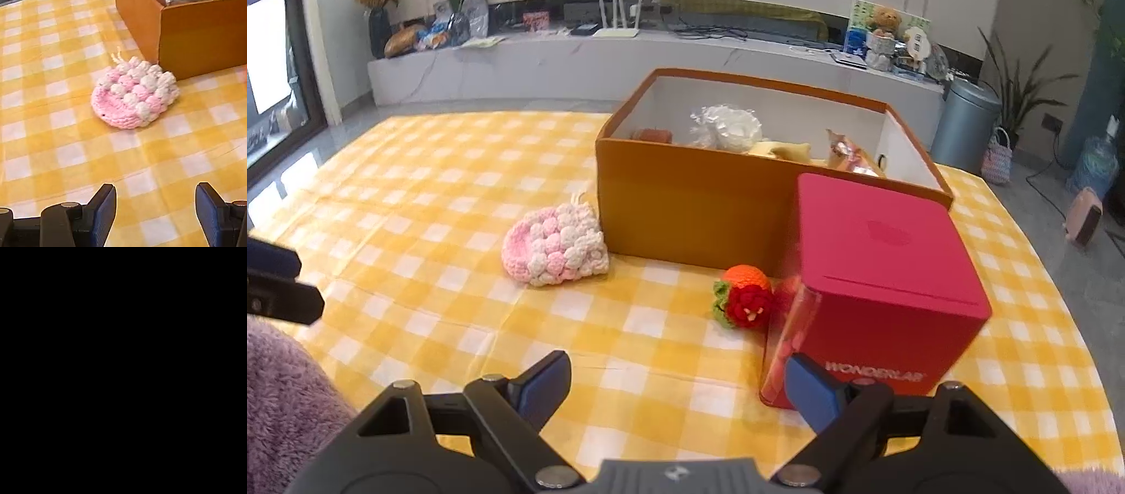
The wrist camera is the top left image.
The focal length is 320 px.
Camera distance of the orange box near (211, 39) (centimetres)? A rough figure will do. 37 centimetres
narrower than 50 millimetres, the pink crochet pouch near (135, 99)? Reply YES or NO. NO
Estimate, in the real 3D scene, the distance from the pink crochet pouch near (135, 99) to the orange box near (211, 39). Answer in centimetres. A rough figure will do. 12 centimetres
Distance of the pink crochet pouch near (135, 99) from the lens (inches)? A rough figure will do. 14 inches
